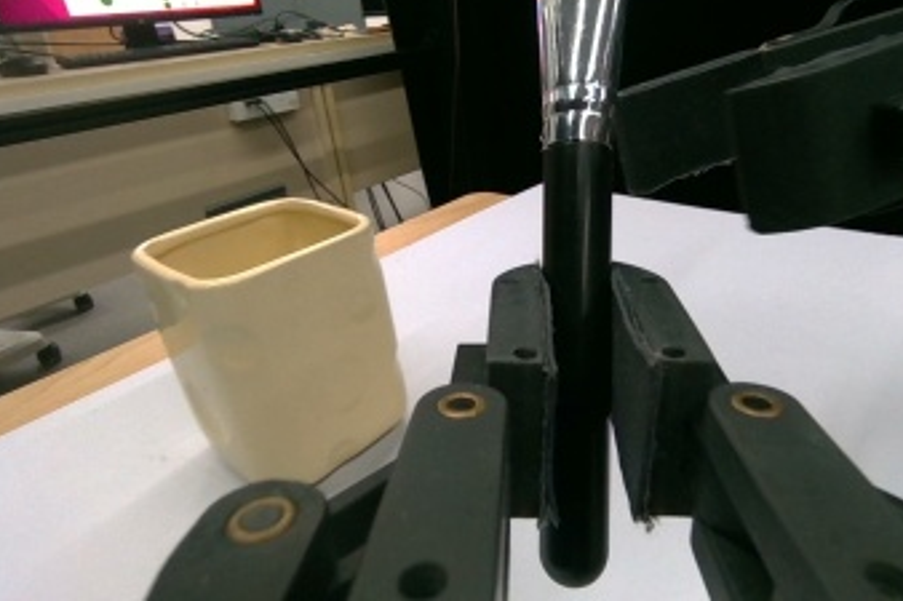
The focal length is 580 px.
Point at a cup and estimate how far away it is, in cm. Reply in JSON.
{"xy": [263, 276], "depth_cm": 21.2}
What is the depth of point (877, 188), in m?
0.089
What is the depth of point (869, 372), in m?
0.303
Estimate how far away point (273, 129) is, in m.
1.439
